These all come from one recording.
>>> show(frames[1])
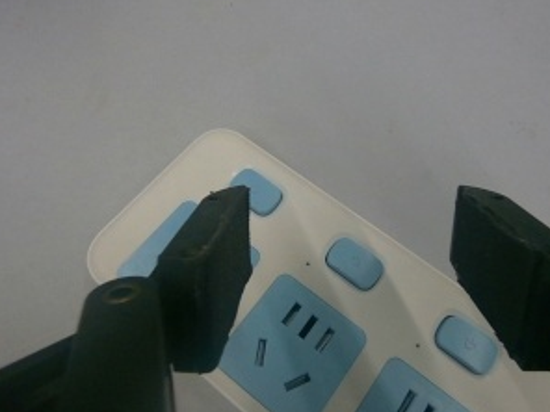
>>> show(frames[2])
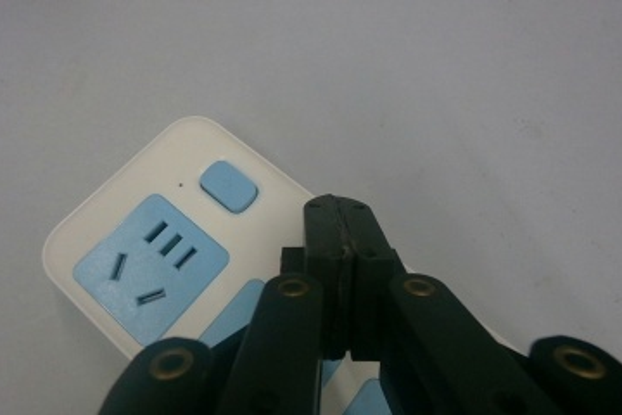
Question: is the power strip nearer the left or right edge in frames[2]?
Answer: left

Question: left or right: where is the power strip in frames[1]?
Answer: right

